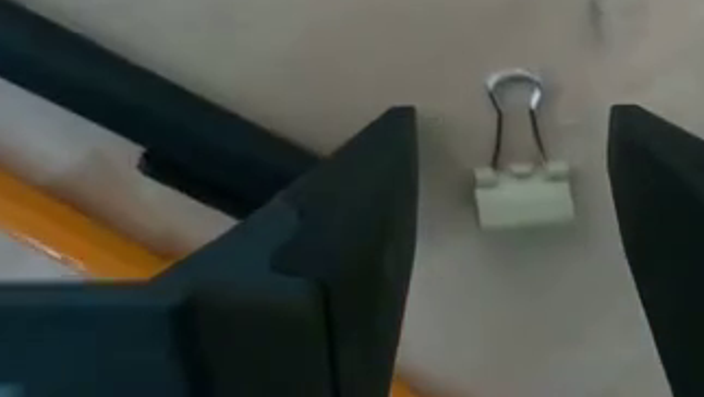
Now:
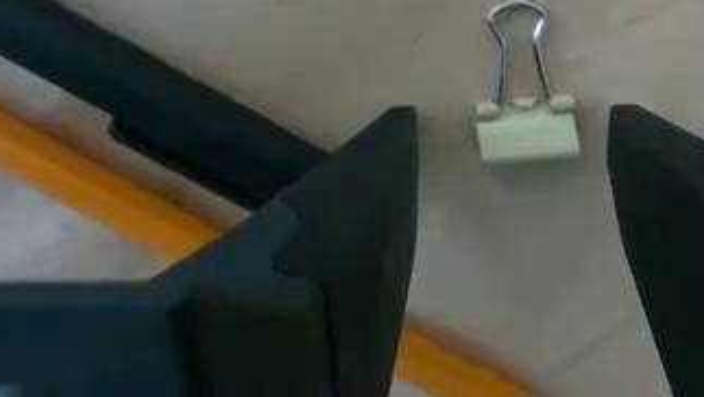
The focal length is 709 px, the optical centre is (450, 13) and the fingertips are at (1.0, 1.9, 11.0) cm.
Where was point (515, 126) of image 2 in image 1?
[512, 194]
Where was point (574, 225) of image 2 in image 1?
[569, 289]
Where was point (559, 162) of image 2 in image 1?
[554, 229]
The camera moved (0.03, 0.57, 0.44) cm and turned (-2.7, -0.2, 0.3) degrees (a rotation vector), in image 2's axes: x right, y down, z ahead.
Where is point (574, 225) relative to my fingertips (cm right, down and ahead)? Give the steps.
Same point in image 1: (569, 289)
Lens distortion: small
Without the rotation = (569, 289) rotated by (2.7, 0.2, -0.3) degrees = (571, 251)
Disparity in y = 251 - 225 = 26 px
Pixels from centre = 251 - 13 = 238 px
Depth = (focal length · move down - pixels from centre · move ahead) / disparity = (709 · 0.57 - 238 · 0.44) / 26 = (404.13 - 104.72) / 26 = 299.41 / 26 = 11.5 cm
Right of the camera = (x - centre x) · depth / focal length = (574 - 450) · 11.5 / 709 = 2.0 cm
Down from the camera = (y - centre y) · depth / focal length = (225 - 13) · 11.5 / 709 = 3.4 cm
From the fingertips = (right, down, depth) - fingertips = (2.0, 3.4, 11.5) - (1.0, 1.9, 11.0) = (1.0, 1.5, 0.5) cm
Is that point where the fingertips would close? maybe
